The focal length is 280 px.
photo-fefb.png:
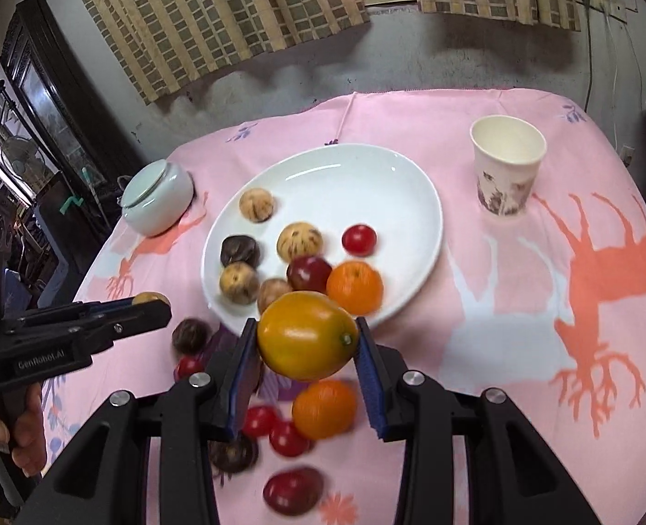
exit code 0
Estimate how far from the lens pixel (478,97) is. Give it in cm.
Close to 34.0 cm.
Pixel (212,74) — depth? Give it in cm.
Roughly 82.5 cm.
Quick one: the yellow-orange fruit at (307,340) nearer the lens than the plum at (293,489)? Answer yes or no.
yes
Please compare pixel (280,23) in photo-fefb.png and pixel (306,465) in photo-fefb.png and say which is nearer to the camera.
Pixel (306,465) in photo-fefb.png is nearer.
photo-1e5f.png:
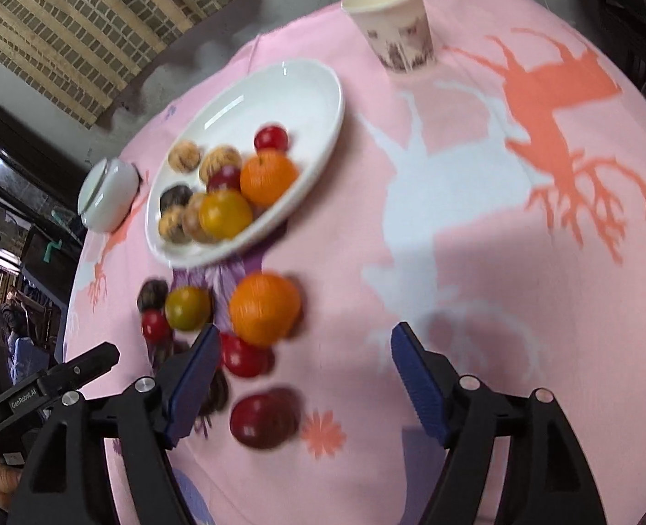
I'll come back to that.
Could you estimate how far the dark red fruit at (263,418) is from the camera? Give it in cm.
Its depth is about 14.4 cm.
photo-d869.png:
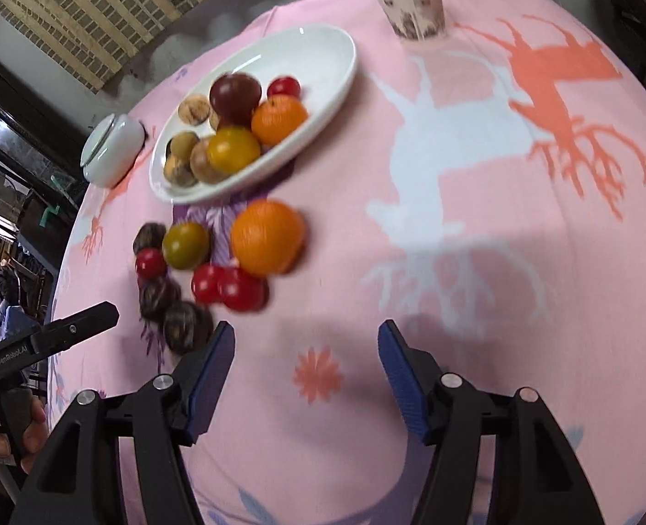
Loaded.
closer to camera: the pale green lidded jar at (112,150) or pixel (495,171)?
Should be pixel (495,171).
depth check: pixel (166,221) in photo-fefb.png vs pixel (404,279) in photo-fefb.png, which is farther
Farther: pixel (166,221) in photo-fefb.png
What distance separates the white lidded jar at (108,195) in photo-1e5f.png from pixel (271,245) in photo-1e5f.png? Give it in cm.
Approximately 34.4 cm.
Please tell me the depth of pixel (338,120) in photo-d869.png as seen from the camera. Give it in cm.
The depth is 21.0 cm.
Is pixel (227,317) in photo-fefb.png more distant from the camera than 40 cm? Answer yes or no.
no
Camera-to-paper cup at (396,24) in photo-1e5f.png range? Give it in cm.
Roughly 15.3 cm.
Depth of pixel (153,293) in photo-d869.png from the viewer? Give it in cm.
Maybe 20.7 cm.
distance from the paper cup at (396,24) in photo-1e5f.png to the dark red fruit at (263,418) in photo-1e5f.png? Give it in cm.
It comes to 28.9 cm.
